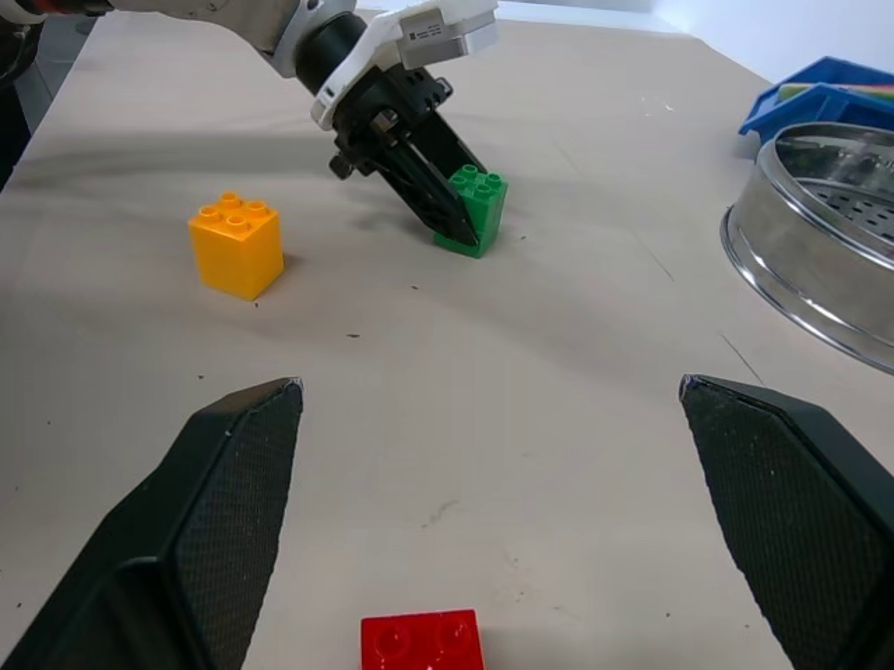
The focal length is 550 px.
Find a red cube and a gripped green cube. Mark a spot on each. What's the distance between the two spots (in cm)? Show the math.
Red cube: at (422, 641), depth ≈ 14.1 cm
Gripped green cube: at (477, 208), depth ≈ 31.0 cm
Gap in the image plane ≈ 15.2 cm
Depth gap = 31.0 - 14.1 = 16.9 cm
Distance = √(gap in the image plane² + depth gap²) = √(15.2² + 16.9²) = 22.7 cm
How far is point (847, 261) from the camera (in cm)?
30.6
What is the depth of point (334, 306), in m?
0.28
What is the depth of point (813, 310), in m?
0.33
